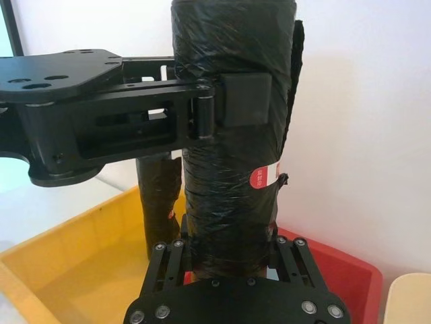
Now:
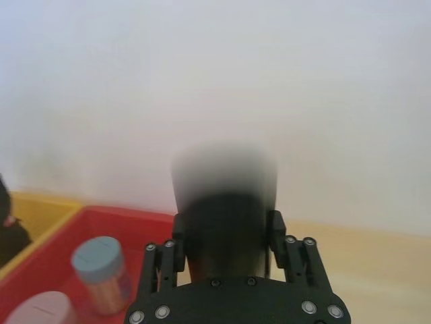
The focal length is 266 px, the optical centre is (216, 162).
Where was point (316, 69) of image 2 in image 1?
out of view
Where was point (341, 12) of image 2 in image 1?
out of view
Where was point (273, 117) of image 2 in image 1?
out of view
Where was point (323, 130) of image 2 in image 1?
out of view
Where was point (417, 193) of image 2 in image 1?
out of view
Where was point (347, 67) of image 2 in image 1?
out of view
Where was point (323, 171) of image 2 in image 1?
out of view
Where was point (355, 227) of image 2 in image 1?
out of view
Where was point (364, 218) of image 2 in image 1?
out of view
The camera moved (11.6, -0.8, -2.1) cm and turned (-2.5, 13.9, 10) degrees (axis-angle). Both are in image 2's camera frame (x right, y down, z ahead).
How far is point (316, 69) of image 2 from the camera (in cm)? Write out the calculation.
Same point in image 1: out of view, so can't triangulate
Estimated depth ≈ 26.2 cm
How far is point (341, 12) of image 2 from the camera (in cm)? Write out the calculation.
Same point in image 1: out of view, so can't triangulate
Estimated depth ≈ 23.2 cm
